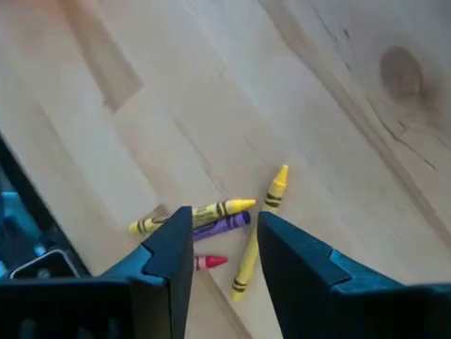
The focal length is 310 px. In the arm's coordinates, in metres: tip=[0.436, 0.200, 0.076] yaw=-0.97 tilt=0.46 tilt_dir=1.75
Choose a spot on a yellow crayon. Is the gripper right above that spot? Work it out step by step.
Yellow crayon: at (278, 185)
Where the gripper would land: (274, 181)
Error right in the picture ≈ 0.003 m
Error up in the picture ≈ -0.002 m
Picture right, in the arm's axes = (cos(yaw), sin(yaw)) = (cos(-0.97), sin(-0.97)) = (0.565, -0.825)
Picture up, in the arm's axes = (-sin(yaw), cos(yaw)) = (0.825, 0.565)
Move = error right × picture right + error up × picture up = 0.003 × (0.565, -0.825) + (-0.002) × (0.825, 0.565) = (0.000, -0.004) m
New position = tip + move = (0.436, 0.200) + (0.000, -0.004) = (0.436, 0.196) m
Length of the move = √(0.000² + (-0.004)²) = 0.004 m
Lined up (within 0.02 m)? 0.004 < 0.02, so yes
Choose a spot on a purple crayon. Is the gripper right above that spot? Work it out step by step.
Purple crayon: at (237, 220)
Where the gripper would land: (274, 181)
Error right in the picture ≈ -0.020 m
Error up in the picture ≈ -0.026 m
Picture right, in the arm's axes = (cos(yaw), sin(yaw)) = (cos(-0.97), sin(-0.97)) = (0.565, -0.825)
Picture up, in the arm's axes = (-sin(yaw), cos(yaw)) = (0.825, 0.565)
Move = error right × picture right + error up × picture up = -0.020 × (0.565, -0.825) + (-0.026) × (0.825, 0.565) = (-0.033, 0.002) m
New position = tip + move = (0.436, 0.200) + (-0.033, 0.002) = (0.403, 0.202) m
Length of the move = √((-0.033)² + 0.002²) = 0.033 m
Lined up (within 0.02 m)? 0.033 ≥ 0.02, so no
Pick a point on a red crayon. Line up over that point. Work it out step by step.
Red crayon: at (205, 262)
Where the gripper would land: (274, 181)
Error right in the picture ≈ -0.042 m
Error up in the picture ≈ -0.058 m
Picture right, in the arm's axes = (cos(yaw), sin(yaw)) = (cos(-0.97), sin(-0.97)) = (0.565, -0.825)
Picture up, in the arm's axes = (-sin(yaw), cos(yaw)) = (0.825, 0.565)
Move = error right × picture right + error up × picture up = -0.042 × (0.565, -0.825) + (-0.058) × (0.825, 0.565) = (-0.072, 0.002) m
New position = tip + move = (0.436, 0.200) + (-0.072, 0.002) = (0.364, 0.202) m
Length of the move = √((-0.072)² + 0.002²) = 0.072 m
Lined up to begin with (within 0.02 m)? 0.072 ≥ 0.02, so no
